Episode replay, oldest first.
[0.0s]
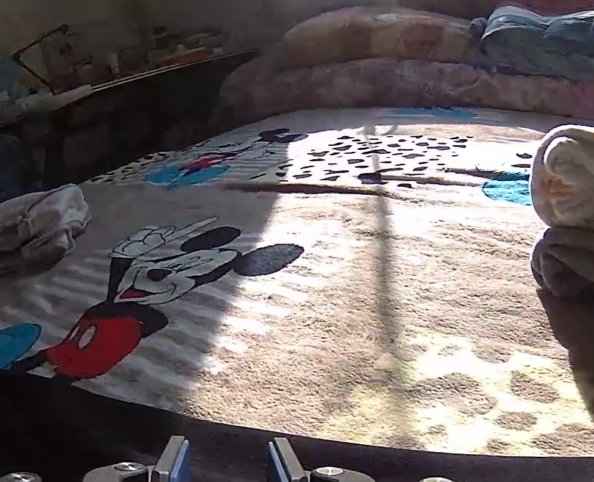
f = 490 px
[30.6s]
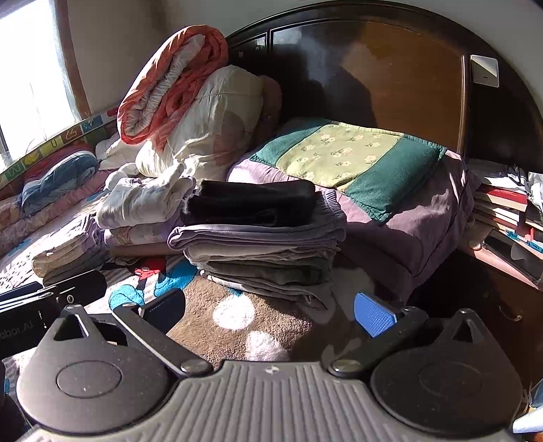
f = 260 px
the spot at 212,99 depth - 76.6 centimeters
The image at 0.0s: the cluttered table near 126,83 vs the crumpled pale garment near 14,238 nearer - the crumpled pale garment
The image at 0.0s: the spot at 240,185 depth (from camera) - 70.9 centimeters
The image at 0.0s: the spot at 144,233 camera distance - 58.3 centimeters
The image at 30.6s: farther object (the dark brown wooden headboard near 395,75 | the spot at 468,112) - the dark brown wooden headboard near 395,75
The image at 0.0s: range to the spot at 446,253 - 39.6 centimeters
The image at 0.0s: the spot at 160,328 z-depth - 35.5 centimeters
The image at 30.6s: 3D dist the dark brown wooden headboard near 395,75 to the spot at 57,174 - 166.4 centimeters
